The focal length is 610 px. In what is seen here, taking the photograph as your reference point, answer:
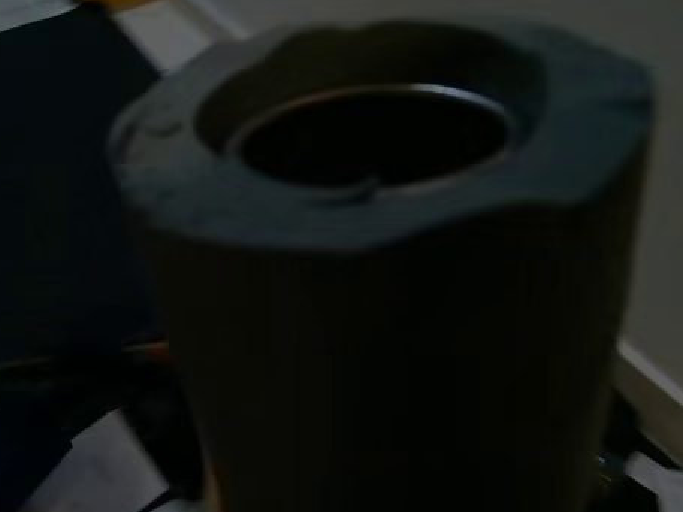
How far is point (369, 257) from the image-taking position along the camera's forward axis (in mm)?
55

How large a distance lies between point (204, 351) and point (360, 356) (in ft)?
0.059

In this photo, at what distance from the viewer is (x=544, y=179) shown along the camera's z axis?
0.068 meters

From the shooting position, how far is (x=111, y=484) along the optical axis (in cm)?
58.1

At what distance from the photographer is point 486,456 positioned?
0.227 ft

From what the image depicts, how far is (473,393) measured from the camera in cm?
6.5

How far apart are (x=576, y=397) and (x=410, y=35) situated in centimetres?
5.4

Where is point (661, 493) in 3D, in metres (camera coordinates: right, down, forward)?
(0.378, 0.281, 0.748)

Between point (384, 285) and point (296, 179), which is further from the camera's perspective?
point (296, 179)

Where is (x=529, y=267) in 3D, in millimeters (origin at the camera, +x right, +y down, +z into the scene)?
(20, 1, 65)

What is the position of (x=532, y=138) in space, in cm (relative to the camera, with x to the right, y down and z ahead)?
(2.4, -1.5, 7.6)

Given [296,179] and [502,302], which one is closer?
[502,302]

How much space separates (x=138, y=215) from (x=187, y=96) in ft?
0.073

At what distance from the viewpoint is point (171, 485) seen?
1.969 ft

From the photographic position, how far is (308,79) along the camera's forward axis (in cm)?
8.3

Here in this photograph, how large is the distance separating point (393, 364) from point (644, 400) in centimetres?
83.3

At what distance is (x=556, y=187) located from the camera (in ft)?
0.221

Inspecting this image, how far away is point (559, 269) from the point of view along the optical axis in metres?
0.073

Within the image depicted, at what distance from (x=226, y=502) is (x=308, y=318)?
0.129 ft

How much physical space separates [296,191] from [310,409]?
0.023 metres

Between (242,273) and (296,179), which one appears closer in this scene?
(242,273)
